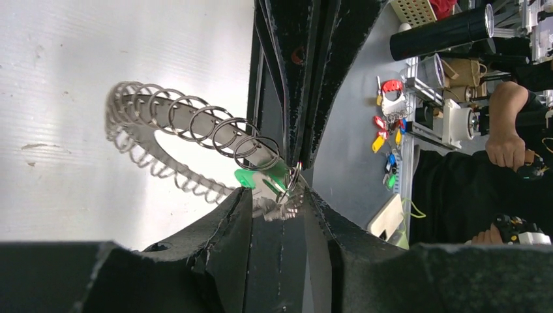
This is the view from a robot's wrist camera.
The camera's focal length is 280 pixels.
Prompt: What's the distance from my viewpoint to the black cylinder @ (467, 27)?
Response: 0.596m

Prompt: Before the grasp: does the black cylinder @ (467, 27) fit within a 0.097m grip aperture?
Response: yes

